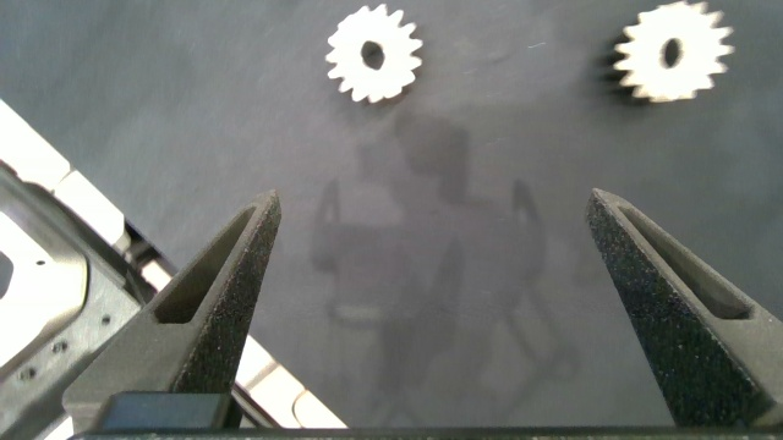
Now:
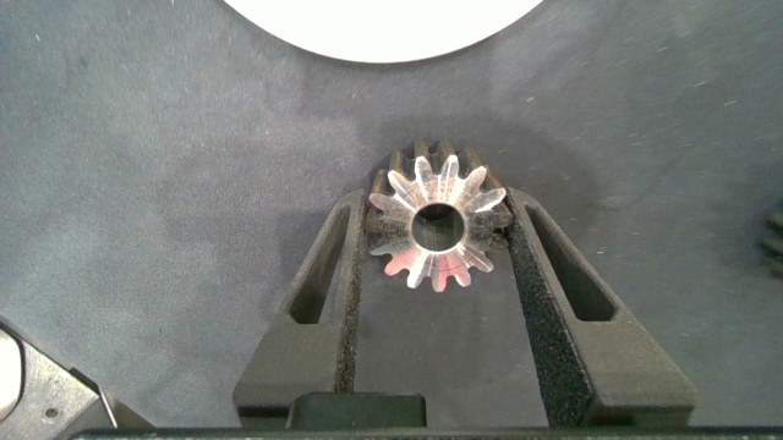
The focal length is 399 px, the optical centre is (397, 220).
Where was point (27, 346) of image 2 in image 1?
[93, 268]
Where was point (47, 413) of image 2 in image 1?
[102, 321]
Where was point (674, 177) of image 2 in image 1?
[535, 34]
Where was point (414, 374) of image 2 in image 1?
[380, 210]
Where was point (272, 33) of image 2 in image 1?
out of view
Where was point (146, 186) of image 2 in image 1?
[194, 75]
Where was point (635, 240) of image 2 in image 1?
[520, 83]
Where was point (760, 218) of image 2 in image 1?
[600, 58]
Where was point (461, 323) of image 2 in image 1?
[410, 161]
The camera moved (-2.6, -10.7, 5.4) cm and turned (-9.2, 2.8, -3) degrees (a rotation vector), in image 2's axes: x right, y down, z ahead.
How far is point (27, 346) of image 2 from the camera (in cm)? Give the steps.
In image 1: (93, 268)
Lens distortion: small
Corrected for the turn = (93, 268) rotated by (9.2, -2.8, 3) degrees = (62, 187)
Shift in y = 187 - 346 = -159 px
Pixels from centre = 187 - 220 = -33 px
Depth = (focal length * move down - pixels from centre * move ahead) / shift = (399 * (-10.7) - (-33) * 5.4) / (-159) = (-4269.3 - (-178.2)) / (-159) = -4091.1 / (-159) = 25.7 cm
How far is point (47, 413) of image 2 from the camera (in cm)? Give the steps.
In image 1: (102, 321)
Lens distortion: small
Corrected for the turn = (102, 321) rotated by (9.2, -2.8, 3) degrees = (75, 241)
Shift in y = 241 - 413 = -172 px
Pixels from centre = 241 - 220 = 21 px
Depth = (focal length * move down - pixels from centre * move ahead) / shift = (399 * (-10.7) - 21 * 5.4) / (-172) = (-4269.3 - 113.4) / (-172) = -4382.7 / (-172) = 25.5 cm
